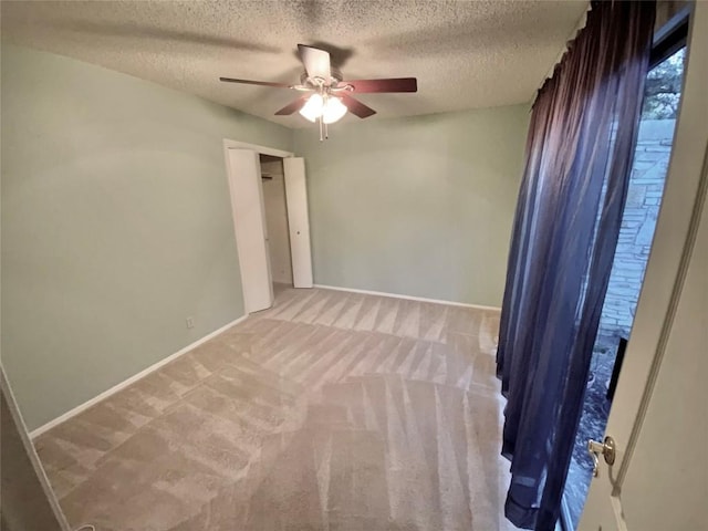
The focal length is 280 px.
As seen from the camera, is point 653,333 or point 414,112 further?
point 414,112

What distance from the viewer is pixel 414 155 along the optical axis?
3.56 metres

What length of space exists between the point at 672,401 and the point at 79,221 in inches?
118

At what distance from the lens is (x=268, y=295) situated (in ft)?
12.4

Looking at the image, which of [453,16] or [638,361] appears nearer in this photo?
[638,361]

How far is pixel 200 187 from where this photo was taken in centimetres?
284

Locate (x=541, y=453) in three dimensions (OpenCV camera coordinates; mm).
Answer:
(817, 817, 1228)

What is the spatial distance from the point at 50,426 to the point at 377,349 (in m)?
2.50

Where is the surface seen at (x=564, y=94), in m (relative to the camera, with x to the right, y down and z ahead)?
(1.05, -0.85, 1.40)

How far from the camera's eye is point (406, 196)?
3.72 metres

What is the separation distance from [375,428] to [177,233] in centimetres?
241

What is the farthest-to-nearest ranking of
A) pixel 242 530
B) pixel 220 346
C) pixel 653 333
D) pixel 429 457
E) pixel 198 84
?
1. pixel 220 346
2. pixel 198 84
3. pixel 429 457
4. pixel 242 530
5. pixel 653 333

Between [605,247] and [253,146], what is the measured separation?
352cm

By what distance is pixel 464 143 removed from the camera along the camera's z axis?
131 inches

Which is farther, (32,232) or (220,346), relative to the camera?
(220,346)

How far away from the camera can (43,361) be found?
190 cm

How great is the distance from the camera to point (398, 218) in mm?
3832

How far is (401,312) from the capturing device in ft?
11.9

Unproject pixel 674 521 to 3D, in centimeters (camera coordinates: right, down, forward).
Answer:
(54, 43, 47)

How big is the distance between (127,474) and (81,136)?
2214 millimetres

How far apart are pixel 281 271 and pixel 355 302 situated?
5.58 ft

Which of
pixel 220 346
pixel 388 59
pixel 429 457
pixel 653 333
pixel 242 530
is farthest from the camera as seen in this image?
pixel 220 346

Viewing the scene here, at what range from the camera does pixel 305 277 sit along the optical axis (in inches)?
179
